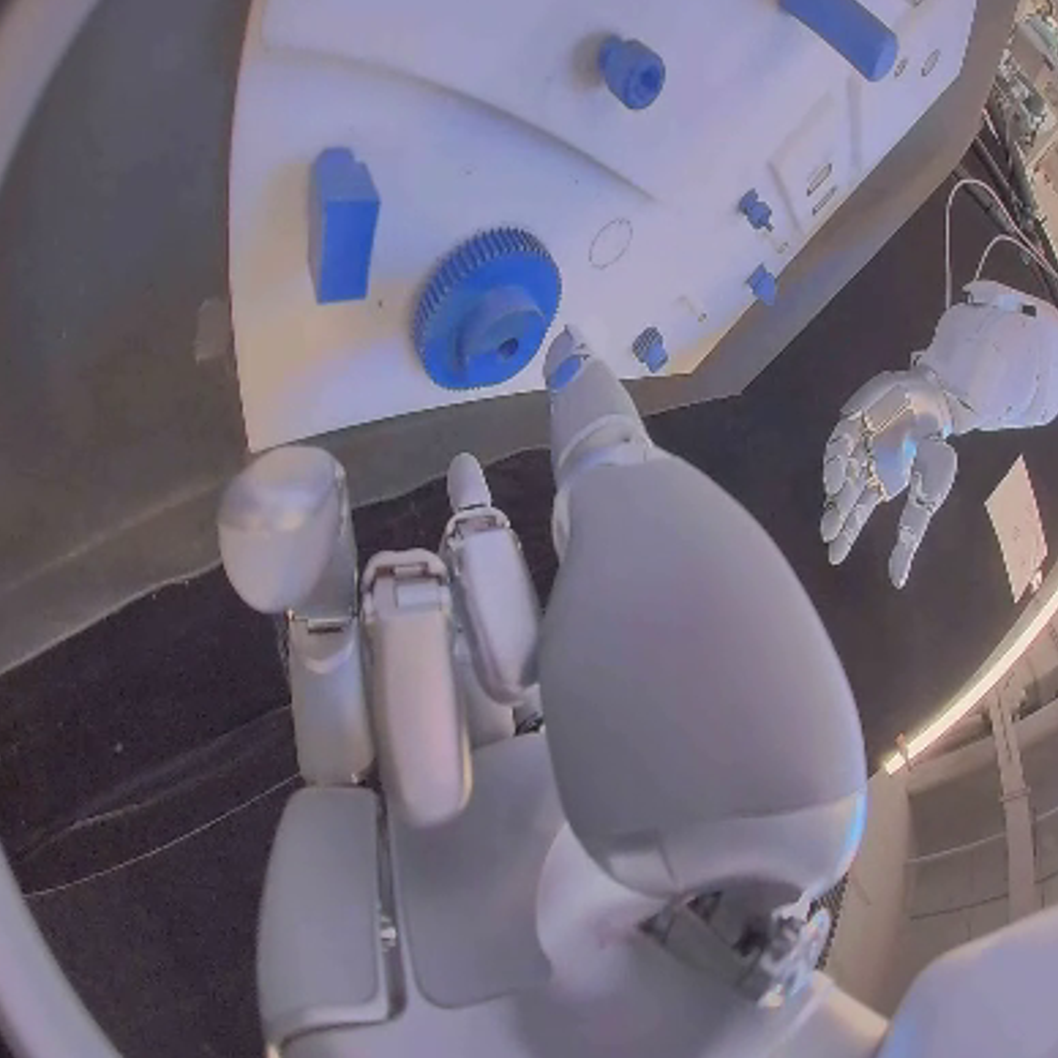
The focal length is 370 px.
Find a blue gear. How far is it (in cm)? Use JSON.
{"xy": [486, 309], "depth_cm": 11.7}
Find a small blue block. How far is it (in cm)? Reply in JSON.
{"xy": [342, 192], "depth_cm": 5.6}
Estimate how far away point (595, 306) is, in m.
0.19
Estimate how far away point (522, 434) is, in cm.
26.9
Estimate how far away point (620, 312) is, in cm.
20.7
